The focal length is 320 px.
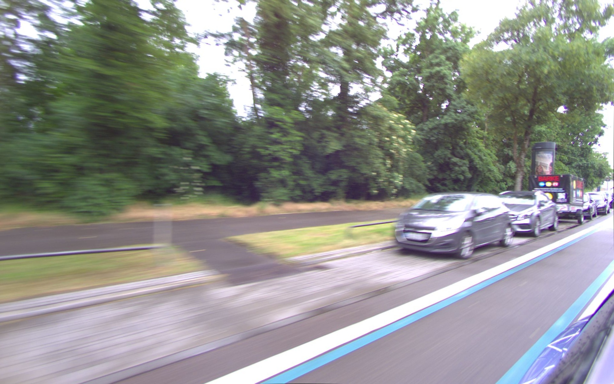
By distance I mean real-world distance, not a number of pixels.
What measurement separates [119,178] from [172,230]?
2.89 metres

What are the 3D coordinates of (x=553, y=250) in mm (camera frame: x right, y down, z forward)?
(6357, 1509, 8054)

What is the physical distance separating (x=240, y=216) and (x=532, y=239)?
969 cm

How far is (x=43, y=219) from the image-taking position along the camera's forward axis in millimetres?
8722

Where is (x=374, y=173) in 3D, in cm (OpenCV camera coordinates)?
(401, -82, 1775)

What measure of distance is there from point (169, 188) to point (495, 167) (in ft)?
87.9

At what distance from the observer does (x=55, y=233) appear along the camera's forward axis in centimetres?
796

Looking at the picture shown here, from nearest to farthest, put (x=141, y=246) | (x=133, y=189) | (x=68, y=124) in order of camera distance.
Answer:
(x=141, y=246)
(x=68, y=124)
(x=133, y=189)

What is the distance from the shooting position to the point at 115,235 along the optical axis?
8.25 m

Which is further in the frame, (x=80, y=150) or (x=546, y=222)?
(x=546, y=222)

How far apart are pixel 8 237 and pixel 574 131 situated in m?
57.3

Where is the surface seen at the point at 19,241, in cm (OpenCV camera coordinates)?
(-631, 113, 706)

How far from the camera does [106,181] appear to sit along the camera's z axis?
9.98m

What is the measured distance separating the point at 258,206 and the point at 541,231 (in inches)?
397

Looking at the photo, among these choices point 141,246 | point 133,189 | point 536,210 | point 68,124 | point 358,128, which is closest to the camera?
point 141,246

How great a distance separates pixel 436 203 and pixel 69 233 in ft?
32.1

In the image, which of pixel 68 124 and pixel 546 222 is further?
pixel 546 222

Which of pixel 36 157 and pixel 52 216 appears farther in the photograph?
pixel 36 157

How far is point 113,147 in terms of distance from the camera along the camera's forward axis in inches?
389

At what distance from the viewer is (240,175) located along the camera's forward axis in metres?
20.2

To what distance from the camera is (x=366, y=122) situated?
730 inches

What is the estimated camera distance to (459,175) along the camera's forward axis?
24228mm

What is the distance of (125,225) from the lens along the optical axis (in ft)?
31.0
